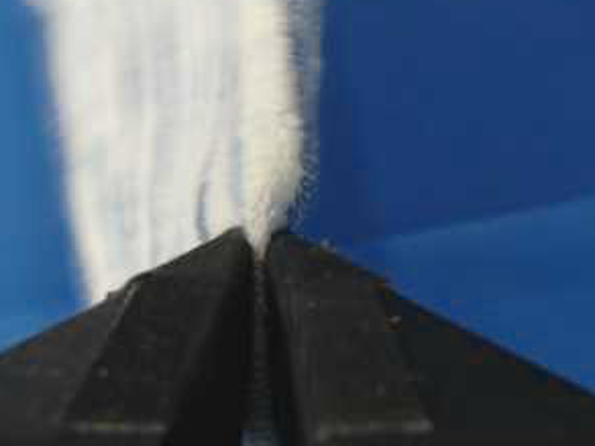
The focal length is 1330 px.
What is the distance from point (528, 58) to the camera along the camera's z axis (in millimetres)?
305

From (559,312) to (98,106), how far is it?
11.5 cm

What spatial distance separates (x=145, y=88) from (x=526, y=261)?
95mm

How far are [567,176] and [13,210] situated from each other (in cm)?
12.7

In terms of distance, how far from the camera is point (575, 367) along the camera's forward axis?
0.920 ft

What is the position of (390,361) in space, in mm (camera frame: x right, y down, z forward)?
(7, 11, 102)

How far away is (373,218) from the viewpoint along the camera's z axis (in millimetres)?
296

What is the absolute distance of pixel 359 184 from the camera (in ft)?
0.98

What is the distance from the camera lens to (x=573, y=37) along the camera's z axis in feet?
1.00

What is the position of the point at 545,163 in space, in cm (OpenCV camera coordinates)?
(5.5, -1.3, 29.6)

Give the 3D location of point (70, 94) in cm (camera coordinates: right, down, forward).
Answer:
(-5.4, -3.0, 31.3)

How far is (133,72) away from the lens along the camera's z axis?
0.31m

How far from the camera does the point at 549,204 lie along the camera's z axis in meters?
0.29

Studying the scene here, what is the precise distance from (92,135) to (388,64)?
0.232 feet

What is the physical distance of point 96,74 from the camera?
0.31 m

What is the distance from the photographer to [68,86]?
314mm
